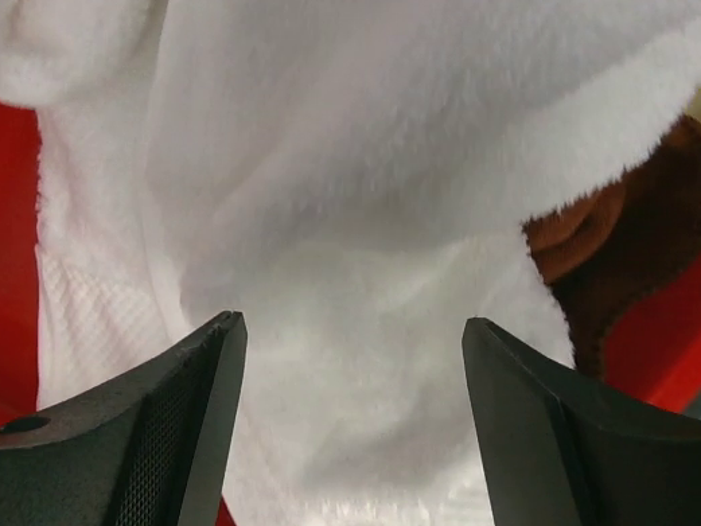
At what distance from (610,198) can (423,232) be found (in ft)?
0.241

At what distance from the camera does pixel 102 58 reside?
0.149m

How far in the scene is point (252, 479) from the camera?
20.3 centimetres

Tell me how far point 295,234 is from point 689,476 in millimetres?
113

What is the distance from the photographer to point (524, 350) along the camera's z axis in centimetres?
11.3

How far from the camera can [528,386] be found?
0.097 meters

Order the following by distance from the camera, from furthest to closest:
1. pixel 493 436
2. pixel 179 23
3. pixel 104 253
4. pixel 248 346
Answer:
pixel 104 253, pixel 248 346, pixel 179 23, pixel 493 436

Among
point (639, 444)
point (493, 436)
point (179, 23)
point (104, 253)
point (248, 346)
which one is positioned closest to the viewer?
point (639, 444)

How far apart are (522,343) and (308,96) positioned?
82mm

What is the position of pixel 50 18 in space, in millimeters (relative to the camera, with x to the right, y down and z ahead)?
(-82, -67, 145)

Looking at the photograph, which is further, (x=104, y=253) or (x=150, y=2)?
(x=104, y=253)

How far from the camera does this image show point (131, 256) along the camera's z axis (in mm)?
192

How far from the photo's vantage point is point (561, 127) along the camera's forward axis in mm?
127

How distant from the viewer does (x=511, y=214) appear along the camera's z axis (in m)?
0.140

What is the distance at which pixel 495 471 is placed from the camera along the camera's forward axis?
0.395ft

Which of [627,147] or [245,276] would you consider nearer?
[627,147]

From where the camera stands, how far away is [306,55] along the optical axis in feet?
0.447

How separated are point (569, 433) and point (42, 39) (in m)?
0.160

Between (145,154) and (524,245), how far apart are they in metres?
0.123

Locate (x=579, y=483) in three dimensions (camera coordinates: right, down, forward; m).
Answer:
(0.033, 0.032, 0.075)

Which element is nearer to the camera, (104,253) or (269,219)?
(269,219)

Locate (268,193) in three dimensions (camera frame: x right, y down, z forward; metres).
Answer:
(-0.022, -0.019, 0.142)

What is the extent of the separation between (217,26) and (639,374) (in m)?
0.169
